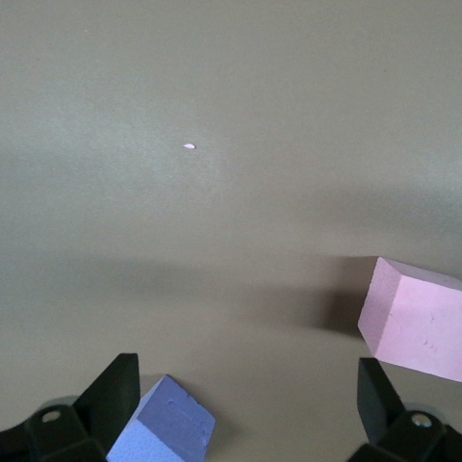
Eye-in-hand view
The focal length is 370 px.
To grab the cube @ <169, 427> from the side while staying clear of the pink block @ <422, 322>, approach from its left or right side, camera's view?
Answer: left
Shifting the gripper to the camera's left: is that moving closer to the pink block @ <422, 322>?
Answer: no
